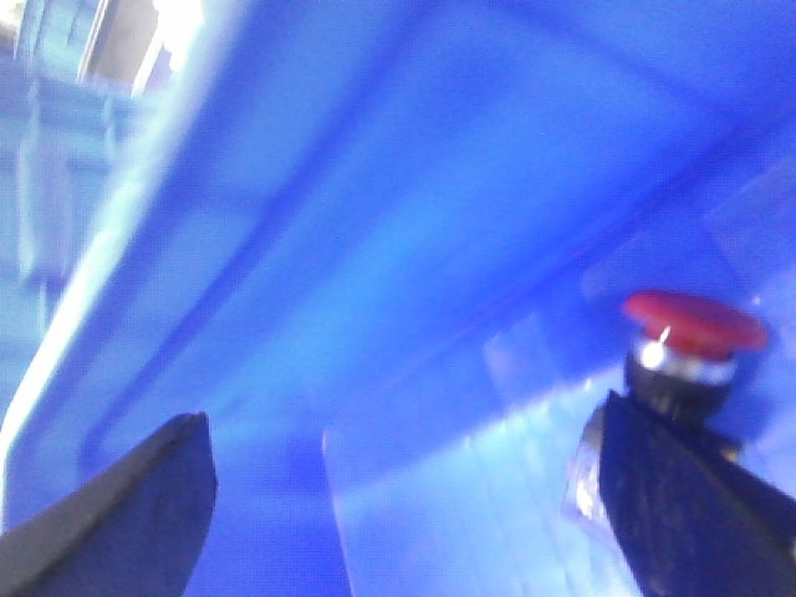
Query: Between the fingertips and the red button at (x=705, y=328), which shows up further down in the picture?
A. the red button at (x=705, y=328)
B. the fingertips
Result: B.
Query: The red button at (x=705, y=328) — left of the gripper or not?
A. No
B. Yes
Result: A.
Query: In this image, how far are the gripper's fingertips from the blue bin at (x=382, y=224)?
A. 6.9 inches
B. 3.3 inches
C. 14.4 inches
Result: B.
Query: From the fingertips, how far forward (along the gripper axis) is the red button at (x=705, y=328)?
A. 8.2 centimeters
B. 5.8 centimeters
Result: B.
